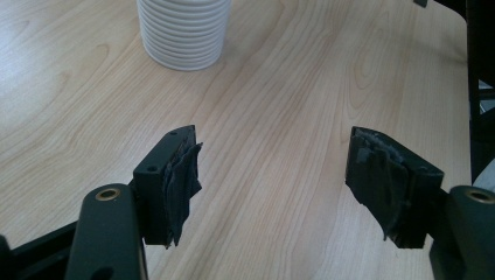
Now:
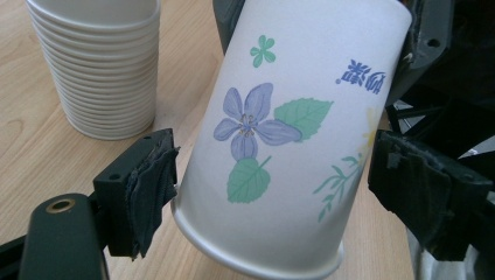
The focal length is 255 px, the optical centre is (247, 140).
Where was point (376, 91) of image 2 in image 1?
moved
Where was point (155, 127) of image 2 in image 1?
[221, 65]
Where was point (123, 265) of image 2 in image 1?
hidden
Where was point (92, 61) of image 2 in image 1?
out of view
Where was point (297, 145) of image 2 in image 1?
moved
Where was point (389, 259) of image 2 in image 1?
hidden
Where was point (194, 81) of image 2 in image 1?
[259, 24]
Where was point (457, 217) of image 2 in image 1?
on the gripper
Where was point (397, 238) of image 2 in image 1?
hidden
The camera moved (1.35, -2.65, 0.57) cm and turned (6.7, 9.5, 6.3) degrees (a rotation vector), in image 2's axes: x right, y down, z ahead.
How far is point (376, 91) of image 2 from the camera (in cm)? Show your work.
Match in image 1: it moved, so can't triangulate
Estimated depth ≈ 8.0 cm
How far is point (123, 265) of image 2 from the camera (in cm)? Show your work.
Match in image 1: hidden, so can't triangulate
Estimated depth ≈ 16.0 cm
